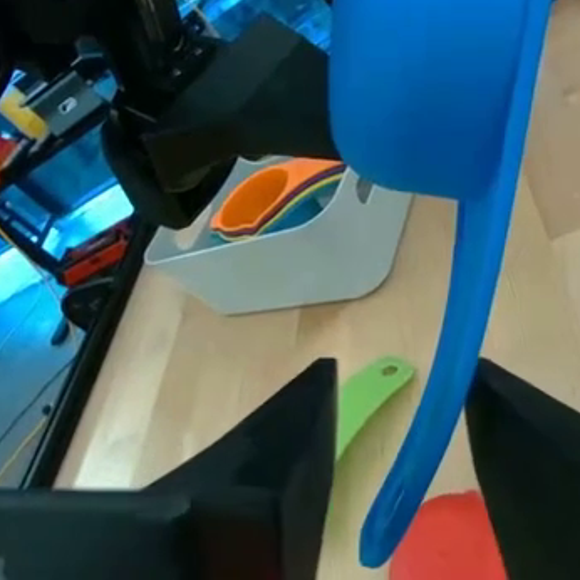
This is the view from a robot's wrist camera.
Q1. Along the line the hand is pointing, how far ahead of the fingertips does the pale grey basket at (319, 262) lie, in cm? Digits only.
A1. 24.8

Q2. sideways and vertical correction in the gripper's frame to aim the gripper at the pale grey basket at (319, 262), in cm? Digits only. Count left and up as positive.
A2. [+3.1, -5.5]

